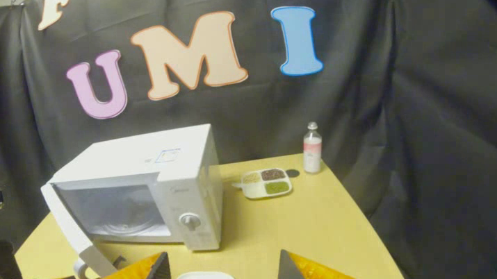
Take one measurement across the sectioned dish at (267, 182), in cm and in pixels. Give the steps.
Actual size ~ 16.4 cm
Opposite edges: (240, 187), (290, 180)
Size in the image = sqrt((290 - 240)**2 + (187 - 180)**2) = 50 px
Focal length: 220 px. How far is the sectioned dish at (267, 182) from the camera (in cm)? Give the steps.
Distance = focal length * actual size / size in the image = 220 * 16.4 / 50 = 72.2 cm
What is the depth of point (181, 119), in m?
0.782
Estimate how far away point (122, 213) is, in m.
0.605
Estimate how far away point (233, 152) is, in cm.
86.2
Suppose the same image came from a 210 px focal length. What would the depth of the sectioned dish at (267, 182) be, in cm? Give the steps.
Distance = focal length * actual size / size in the image = 210 * 16.4 / 50 = 68.9 cm
